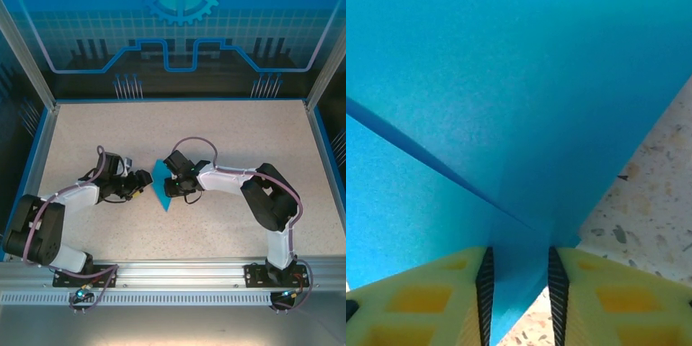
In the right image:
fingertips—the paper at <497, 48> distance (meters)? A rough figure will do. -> 0.06
